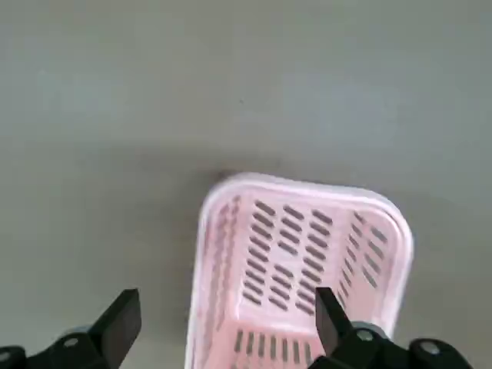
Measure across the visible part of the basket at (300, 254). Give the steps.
True span ≈ 20.1 cm
Opposite edges: (194, 268), (403, 290)
Span in pixels = √((403 − 194)² + (290 − 268)²) = 210 px
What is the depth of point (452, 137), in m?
0.39
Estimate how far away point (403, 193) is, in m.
0.41
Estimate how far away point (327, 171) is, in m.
0.42
